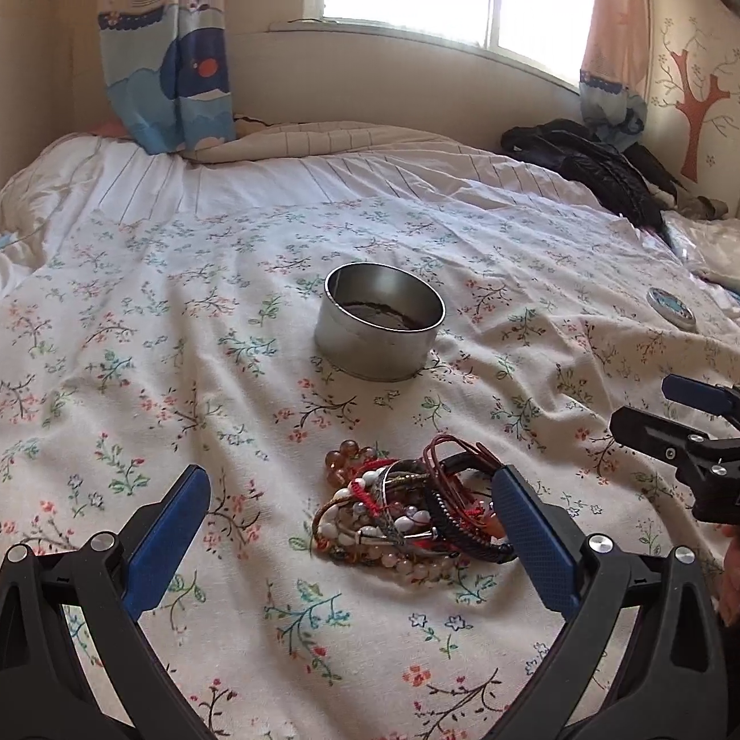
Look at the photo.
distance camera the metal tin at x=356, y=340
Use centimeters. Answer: 24.5 cm
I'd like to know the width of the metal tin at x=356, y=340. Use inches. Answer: 3.4 in
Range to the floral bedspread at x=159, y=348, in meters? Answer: 0.279 m
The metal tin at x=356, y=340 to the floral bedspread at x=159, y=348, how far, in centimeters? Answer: 17.6 cm
